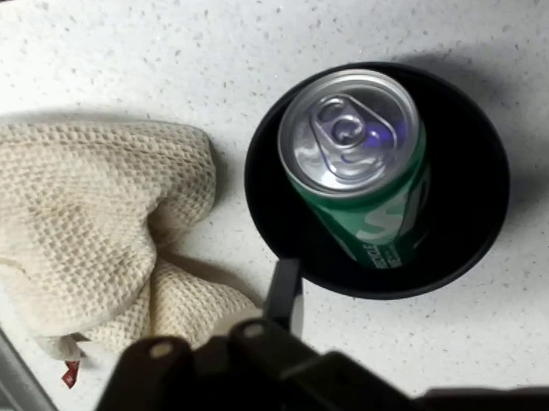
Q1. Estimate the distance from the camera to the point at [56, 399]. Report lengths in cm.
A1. 48.3 cm

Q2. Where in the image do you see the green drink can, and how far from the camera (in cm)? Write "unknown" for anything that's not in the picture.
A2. [354, 174], 19.7 cm

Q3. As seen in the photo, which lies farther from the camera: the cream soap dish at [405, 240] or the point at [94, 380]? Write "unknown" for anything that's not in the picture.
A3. unknown

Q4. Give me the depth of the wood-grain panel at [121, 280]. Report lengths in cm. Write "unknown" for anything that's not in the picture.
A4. unknown

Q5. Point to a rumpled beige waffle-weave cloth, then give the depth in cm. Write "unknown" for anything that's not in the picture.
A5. [76, 231], 29.4 cm

